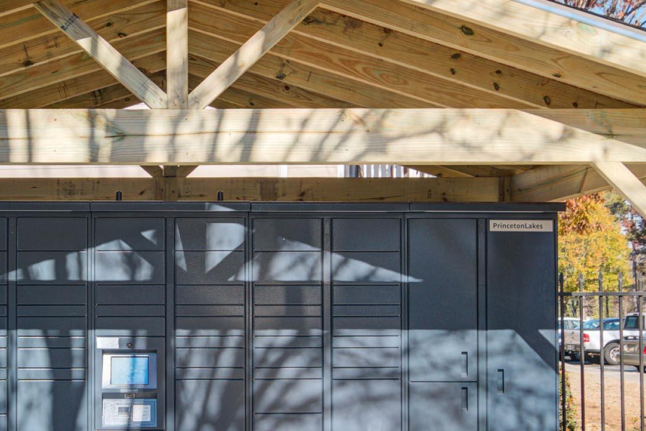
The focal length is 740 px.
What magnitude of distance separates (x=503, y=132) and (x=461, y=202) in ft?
4.30

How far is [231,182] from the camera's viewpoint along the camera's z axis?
553cm

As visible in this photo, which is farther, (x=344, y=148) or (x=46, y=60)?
(x=46, y=60)

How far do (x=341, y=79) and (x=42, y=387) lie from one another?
296cm

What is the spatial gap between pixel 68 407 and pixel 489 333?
297 cm

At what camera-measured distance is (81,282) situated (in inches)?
191

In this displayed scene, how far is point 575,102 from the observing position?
4.81 meters

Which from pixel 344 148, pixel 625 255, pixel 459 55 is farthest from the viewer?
pixel 625 255

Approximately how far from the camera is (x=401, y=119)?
4114 mm

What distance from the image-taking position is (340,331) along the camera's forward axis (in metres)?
5.22

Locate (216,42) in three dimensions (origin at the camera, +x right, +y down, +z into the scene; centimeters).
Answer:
(-76, -121, 532)

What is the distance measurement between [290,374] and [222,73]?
2221 millimetres

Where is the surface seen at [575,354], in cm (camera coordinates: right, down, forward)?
(581, 336, 1885)

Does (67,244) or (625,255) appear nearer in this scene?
(67,244)

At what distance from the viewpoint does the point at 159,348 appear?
494 centimetres

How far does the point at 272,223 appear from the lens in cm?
517

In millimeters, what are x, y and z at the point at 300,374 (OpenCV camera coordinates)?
(-161, 1100, 5112)

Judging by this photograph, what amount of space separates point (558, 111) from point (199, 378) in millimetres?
2710

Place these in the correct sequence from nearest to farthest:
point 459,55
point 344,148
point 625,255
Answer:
point 344,148
point 459,55
point 625,255

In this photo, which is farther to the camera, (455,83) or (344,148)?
(455,83)

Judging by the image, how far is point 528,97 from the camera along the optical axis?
4808 millimetres

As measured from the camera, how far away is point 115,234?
4934 millimetres

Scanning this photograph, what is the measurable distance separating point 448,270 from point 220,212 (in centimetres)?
164
